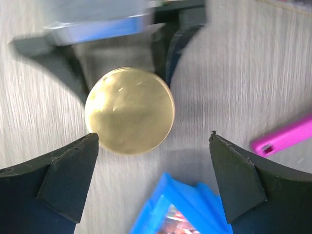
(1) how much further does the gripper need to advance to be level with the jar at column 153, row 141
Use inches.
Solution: 0.7
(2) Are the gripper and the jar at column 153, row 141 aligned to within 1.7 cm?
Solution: Nope.
